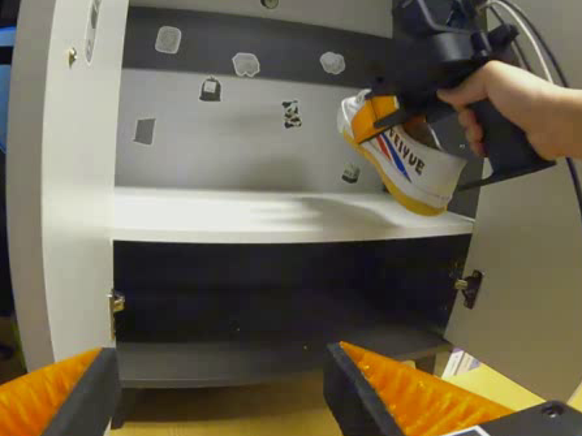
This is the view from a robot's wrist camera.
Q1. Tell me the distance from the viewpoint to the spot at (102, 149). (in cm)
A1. Its depth is about 28.1 cm.

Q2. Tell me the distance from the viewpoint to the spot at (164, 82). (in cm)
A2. Its depth is about 61.6 cm.

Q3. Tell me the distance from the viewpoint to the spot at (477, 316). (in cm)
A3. Its depth is about 52.4 cm.

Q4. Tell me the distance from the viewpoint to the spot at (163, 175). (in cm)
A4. Its depth is about 65.8 cm.

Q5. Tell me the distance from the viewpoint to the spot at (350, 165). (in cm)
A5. Its depth is about 76.2 cm.

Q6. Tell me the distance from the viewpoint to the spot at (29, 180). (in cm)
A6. Its depth is about 12.4 cm.

